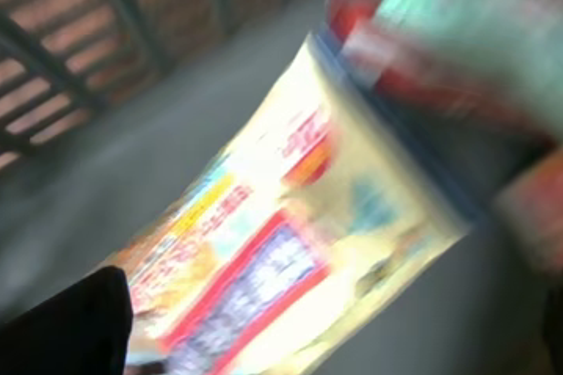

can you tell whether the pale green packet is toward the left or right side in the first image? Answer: right
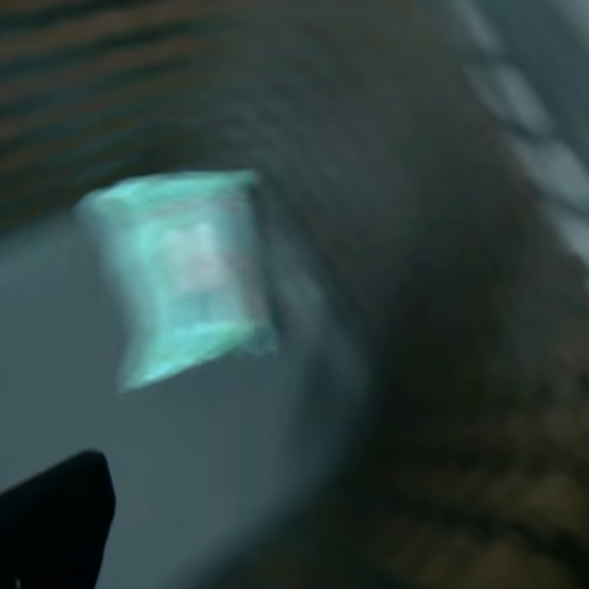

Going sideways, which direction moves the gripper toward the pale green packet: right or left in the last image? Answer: left
